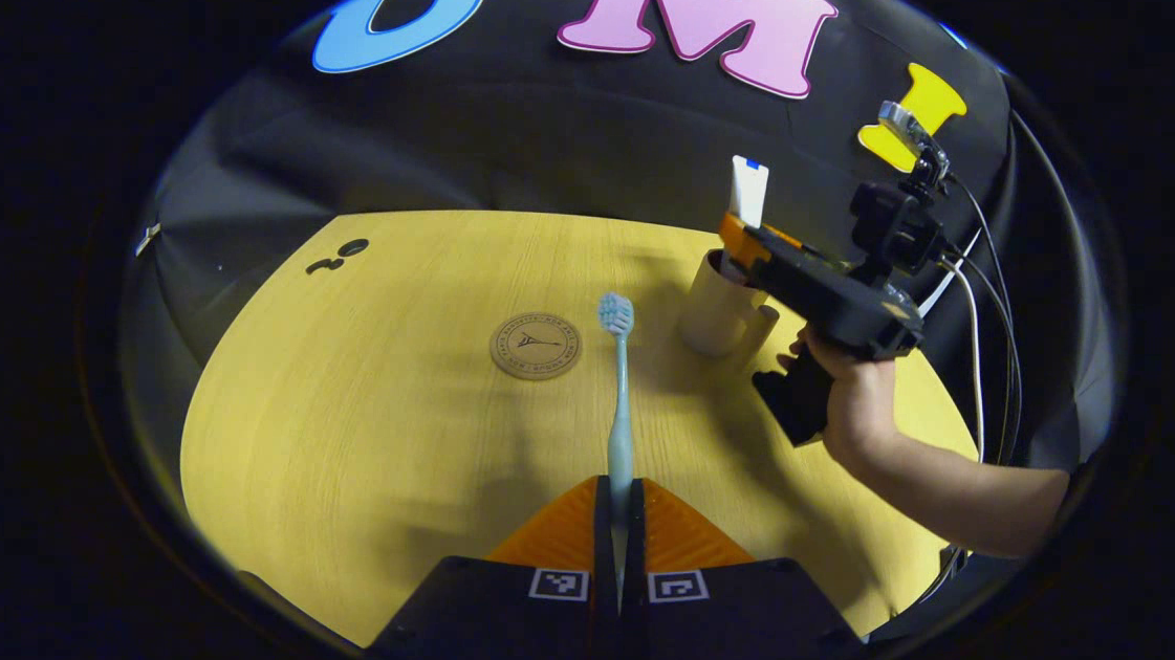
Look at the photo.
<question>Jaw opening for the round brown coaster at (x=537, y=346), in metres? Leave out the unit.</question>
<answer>0.086</answer>
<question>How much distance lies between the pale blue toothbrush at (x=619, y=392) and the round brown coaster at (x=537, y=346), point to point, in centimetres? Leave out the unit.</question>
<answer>17.5</answer>
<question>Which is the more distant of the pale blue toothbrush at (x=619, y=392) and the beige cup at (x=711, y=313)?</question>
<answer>beige cup</answer>
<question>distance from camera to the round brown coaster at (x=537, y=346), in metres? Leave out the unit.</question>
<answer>0.310</answer>
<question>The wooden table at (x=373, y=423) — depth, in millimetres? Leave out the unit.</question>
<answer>207</answer>
